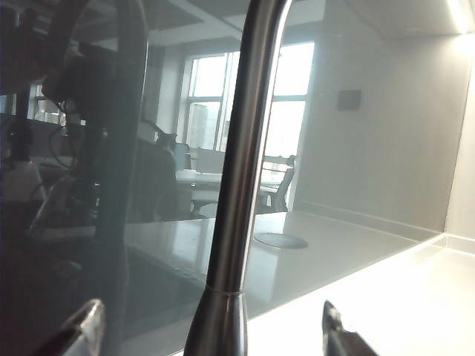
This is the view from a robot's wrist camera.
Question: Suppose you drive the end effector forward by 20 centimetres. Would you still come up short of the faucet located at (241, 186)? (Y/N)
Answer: N

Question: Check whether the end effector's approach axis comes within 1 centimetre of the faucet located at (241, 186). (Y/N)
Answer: N

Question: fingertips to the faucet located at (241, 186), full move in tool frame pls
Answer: right: 0.7 centimetres; down: 2.1 centimetres; forward: 10.7 centimetres

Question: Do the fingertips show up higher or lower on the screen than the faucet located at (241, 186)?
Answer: lower

